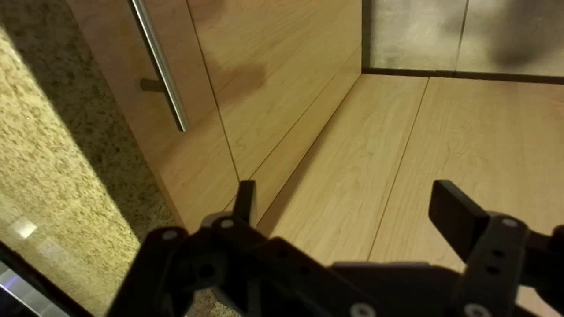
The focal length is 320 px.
how far is it the wooden cabinet fronts seen at (396,132) to the point at (236,184) Answer: 36.9 cm
Quick one: depth of the point at (240,163)? Answer: 42.2 cm
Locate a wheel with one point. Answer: I don't see a wheel.
I'd like the distance from the camera to the silver bar handle. Answer: 24.7 cm
At what distance from the camera does the point at (10,27) appear? Answer: 15.8 cm
